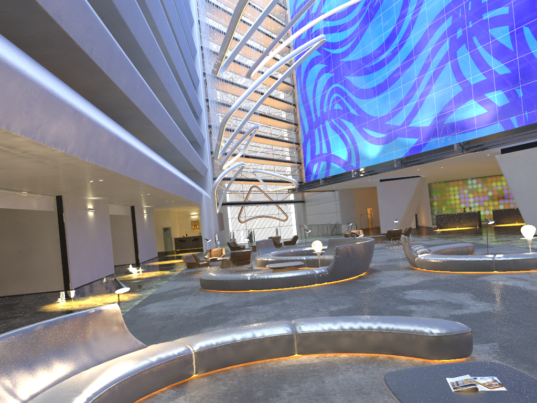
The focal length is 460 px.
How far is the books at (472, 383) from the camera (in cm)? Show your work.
Endpoints: (448, 383), (500, 382)
Real size ≈ 42.0 cm
Size in pixels = √((500 − 448)² + (383 − 382)²) = 52 px
Distance = focal length × real size ÷ size in pixels = 460 × 42.0 ÷ 52 = 371.5 cm
